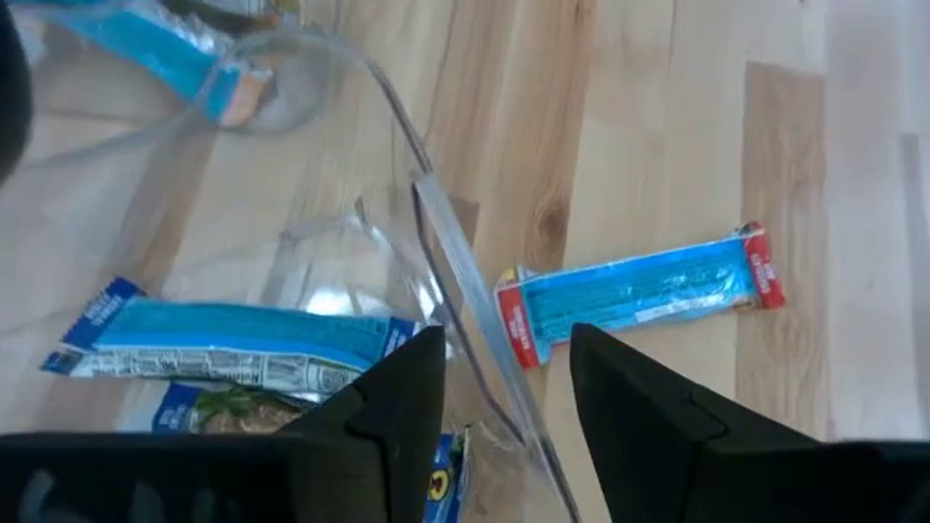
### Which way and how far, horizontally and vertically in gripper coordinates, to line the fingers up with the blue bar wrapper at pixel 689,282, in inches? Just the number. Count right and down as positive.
[3.5, 0.9]

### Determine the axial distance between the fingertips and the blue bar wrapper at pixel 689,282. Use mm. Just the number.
99

